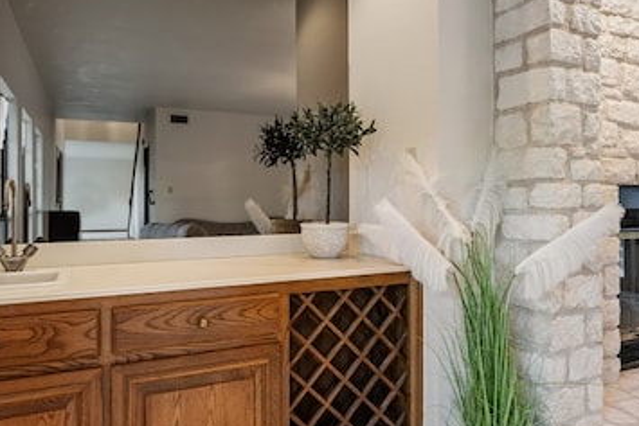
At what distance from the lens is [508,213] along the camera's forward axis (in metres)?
2.16

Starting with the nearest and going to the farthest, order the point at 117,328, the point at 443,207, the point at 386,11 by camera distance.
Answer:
the point at 117,328 < the point at 443,207 < the point at 386,11

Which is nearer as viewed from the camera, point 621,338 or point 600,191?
point 600,191

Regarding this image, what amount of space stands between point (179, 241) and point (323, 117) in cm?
91

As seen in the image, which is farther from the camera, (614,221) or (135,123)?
(135,123)

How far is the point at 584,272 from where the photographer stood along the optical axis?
6.86 feet

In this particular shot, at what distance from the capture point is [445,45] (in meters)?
2.11

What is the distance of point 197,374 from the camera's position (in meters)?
1.77

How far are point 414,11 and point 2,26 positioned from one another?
1.74m

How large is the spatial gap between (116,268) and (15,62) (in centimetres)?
97

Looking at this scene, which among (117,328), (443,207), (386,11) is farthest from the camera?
(386,11)

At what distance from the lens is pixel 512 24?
2113 mm

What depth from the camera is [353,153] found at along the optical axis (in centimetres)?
264

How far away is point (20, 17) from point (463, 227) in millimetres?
2014

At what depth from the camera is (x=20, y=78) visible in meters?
2.10

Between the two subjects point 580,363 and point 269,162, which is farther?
point 269,162

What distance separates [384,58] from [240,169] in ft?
2.89

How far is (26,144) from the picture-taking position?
2098 mm

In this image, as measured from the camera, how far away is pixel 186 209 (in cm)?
239

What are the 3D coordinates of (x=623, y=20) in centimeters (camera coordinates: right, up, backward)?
(150, 95, -253)

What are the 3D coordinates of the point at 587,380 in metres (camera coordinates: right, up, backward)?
(1.07, -0.66, -2.08)

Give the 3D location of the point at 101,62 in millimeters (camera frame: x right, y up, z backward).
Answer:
(-970, 674, -2209)

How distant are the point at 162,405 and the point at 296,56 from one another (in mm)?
1775
